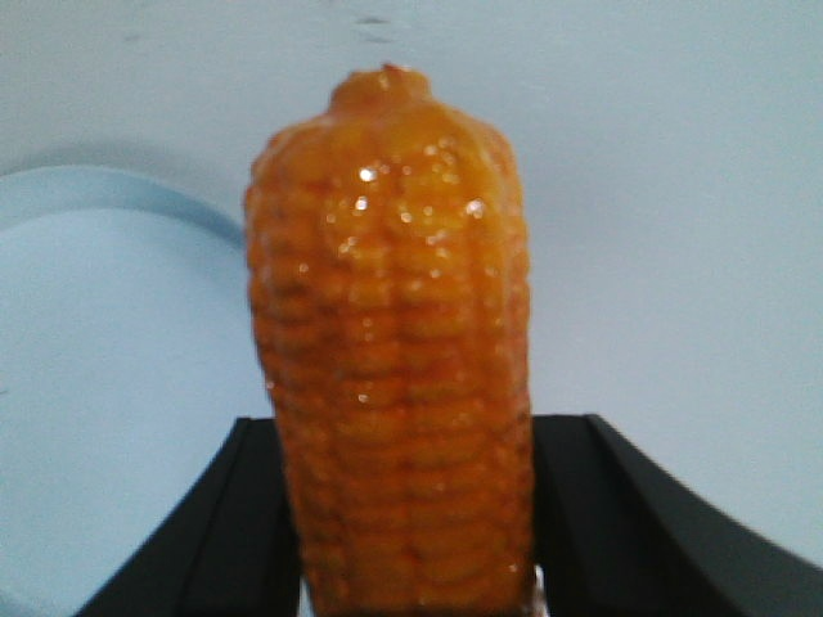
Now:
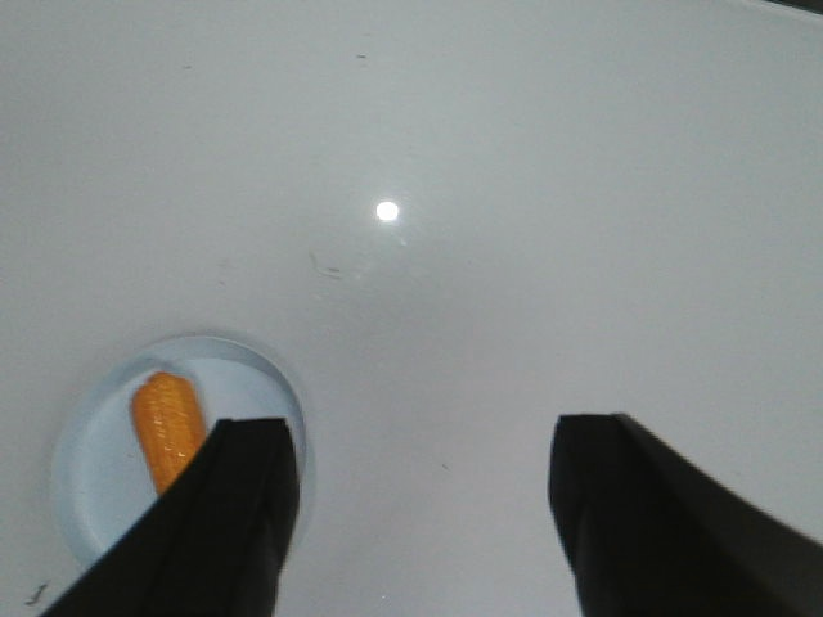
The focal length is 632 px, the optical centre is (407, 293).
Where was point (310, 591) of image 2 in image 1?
out of view
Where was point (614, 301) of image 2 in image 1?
out of view
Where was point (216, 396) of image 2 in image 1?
[148, 279]
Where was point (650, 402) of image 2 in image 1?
out of view
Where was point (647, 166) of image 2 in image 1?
out of view
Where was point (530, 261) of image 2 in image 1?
out of view
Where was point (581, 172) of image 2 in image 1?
out of view
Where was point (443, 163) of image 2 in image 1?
out of view
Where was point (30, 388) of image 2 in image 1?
out of view
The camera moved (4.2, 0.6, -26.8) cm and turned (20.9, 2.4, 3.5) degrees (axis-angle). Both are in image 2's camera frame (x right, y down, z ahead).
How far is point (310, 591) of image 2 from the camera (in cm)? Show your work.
In image 1: out of view, so can't triangulate
Depth by eye ≈ 44.0 cm
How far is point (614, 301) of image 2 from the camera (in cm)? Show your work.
In image 1: out of view, so can't triangulate
Depth by eye ≈ 50.9 cm
